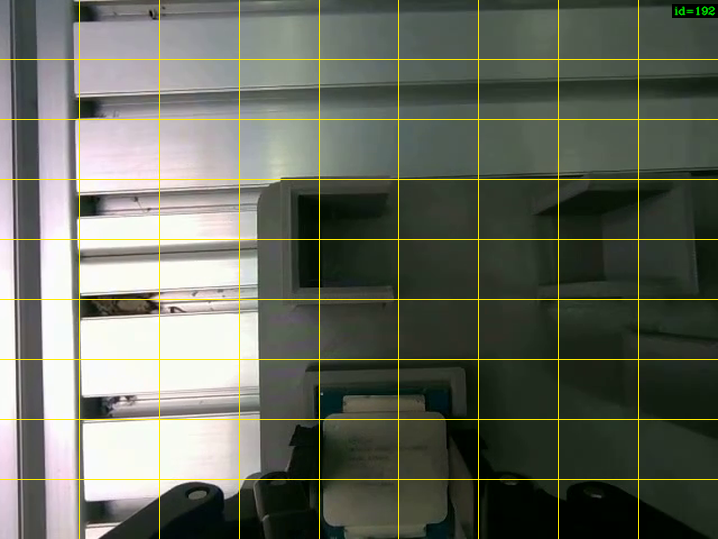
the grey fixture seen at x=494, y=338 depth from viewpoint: 0.171 metres
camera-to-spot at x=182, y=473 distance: 0.172 metres
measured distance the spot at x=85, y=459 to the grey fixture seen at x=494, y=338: 0.165 metres
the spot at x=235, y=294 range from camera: 0.176 metres
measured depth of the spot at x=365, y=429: 0.145 metres
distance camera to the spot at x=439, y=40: 0.181 metres
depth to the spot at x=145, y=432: 0.172 metres
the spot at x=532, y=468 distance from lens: 0.170 metres
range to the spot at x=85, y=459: 0.171 metres
